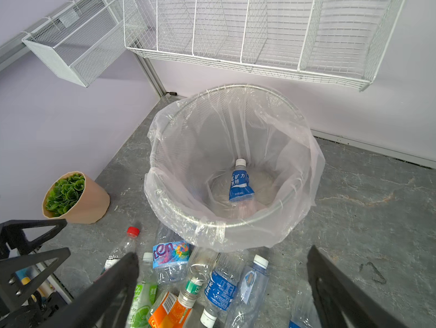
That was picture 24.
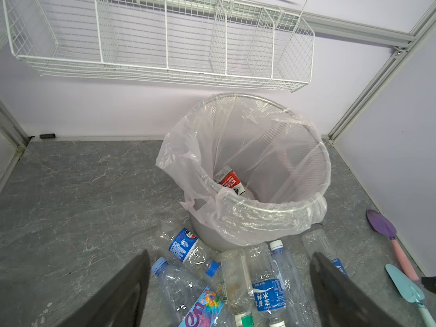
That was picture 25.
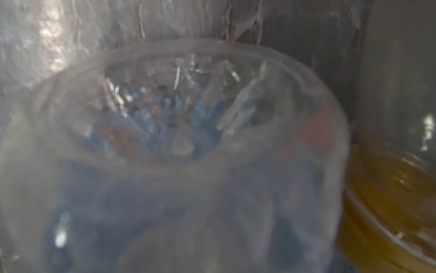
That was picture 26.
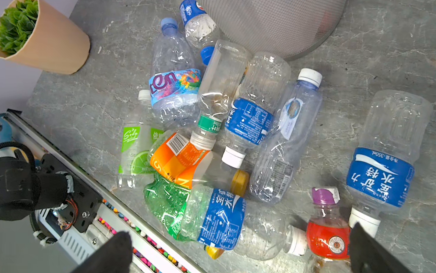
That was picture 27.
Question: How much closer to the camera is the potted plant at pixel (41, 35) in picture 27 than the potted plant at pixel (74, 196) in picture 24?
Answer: 8.4 cm

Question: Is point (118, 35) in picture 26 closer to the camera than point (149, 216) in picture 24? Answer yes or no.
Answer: yes

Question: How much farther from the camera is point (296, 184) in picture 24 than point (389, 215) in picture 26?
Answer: 15.1 cm

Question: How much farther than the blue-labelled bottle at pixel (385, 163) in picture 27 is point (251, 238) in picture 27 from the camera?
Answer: approx. 4.8 cm

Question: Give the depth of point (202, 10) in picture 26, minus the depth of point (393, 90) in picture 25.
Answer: -55.1 cm

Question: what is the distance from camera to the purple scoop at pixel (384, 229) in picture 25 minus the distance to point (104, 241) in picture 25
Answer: approx. 12.4 cm

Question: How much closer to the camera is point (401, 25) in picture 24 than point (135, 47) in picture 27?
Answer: 19.8 cm

